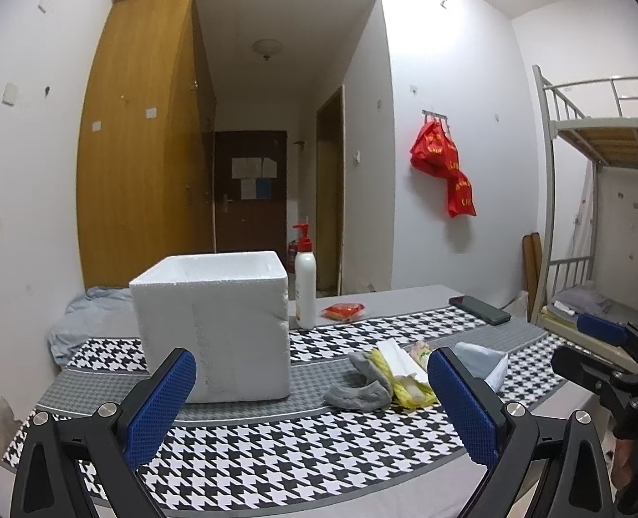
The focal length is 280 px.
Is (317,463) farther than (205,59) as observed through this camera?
No

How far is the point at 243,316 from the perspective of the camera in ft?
0.950

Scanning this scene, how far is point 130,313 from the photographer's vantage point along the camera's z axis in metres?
0.564

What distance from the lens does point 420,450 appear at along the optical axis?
0.230 m

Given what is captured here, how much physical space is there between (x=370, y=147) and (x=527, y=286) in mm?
1874

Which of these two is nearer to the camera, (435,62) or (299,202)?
(435,62)

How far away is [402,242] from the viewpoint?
63.14 inches

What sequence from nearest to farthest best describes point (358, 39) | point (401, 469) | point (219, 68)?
point (401, 469)
point (358, 39)
point (219, 68)

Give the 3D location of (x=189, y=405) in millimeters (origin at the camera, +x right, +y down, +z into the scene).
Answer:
(-164, 185, 293)

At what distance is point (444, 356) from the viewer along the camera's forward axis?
0.098 meters

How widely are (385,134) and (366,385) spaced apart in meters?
1.589

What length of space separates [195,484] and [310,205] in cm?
329.2

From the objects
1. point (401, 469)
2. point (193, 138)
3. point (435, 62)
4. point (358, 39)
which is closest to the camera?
point (401, 469)

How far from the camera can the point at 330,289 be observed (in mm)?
3144

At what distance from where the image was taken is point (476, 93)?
156.7cm

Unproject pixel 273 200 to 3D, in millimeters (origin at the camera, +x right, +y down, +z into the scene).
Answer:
(-660, -846, 3956)

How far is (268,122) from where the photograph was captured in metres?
3.713

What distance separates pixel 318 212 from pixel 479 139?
186.2cm

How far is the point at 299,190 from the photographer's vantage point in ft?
12.680

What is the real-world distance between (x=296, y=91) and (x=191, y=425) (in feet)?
13.110

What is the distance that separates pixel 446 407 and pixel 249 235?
4026 millimetres

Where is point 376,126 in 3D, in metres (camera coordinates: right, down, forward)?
(0.380, -0.869, 1.672)
